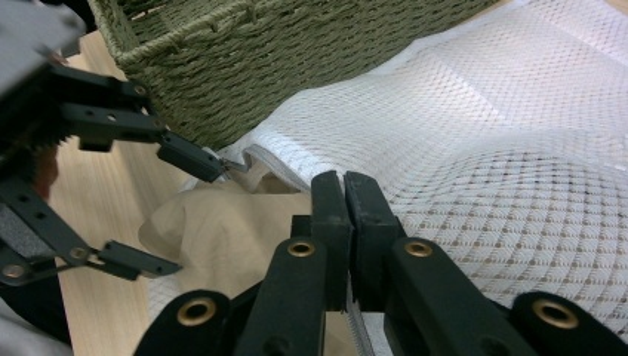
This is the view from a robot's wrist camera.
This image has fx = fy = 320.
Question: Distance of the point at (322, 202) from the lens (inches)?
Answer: 3.5 in

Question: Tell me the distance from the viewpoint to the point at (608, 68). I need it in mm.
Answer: 286 mm

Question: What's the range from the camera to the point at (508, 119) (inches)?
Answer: 10.7 in

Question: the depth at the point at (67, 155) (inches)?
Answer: 12.1 in

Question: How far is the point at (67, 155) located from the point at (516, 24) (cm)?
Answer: 46.7 cm

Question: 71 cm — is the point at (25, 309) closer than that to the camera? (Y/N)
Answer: Y

